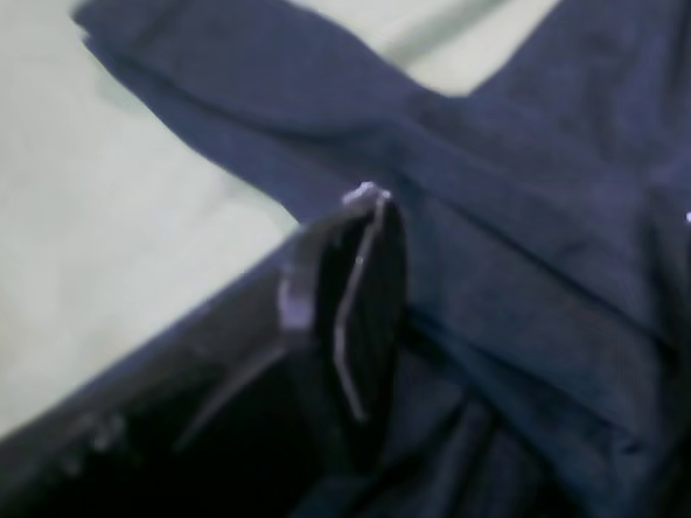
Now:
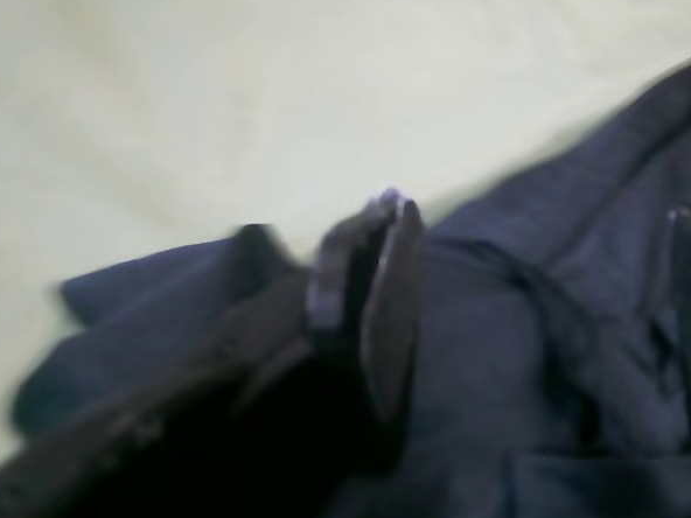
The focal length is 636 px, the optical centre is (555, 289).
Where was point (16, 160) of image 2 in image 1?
[48, 57]
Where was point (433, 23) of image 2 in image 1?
out of view
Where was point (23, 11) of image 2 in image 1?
out of view
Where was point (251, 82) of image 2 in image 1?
out of view
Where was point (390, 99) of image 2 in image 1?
out of view
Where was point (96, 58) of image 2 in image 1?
out of view
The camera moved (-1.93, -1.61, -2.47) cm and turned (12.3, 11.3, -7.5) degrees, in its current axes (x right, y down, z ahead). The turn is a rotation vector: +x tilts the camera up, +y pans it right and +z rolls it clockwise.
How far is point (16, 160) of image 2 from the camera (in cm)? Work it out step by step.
Same point in image 1: (48, 57)
Lens distortion: small
With the camera's turn undone = (48, 57) rotated by (-12.3, -11.3, 7.5) degrees = (-115, 94)
Disparity in x = -115 − 16 = -131 px
Pixels from centre = -115 − 555 = -670 px
Depth = (focal length × move right − pixels from centre × move ahead) / disparity = (636 × (-1.93) − (-670) × (-2.47)) / (-131) = (-1227.48 − 1654.9) / (-131) = -2882.38 / (-131) = 22.0 cm
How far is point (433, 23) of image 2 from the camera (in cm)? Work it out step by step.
Same point in image 1: out of view, so can't triangulate
Depth ≈ 30.1 cm
